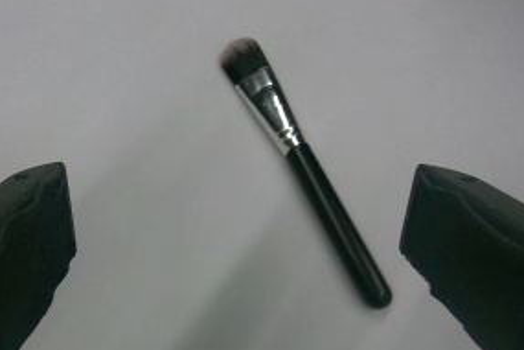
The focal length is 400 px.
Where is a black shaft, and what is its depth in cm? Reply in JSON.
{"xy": [333, 218], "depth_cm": 17.2}
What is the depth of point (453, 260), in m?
0.08
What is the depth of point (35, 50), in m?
0.21
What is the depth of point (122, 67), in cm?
20.8
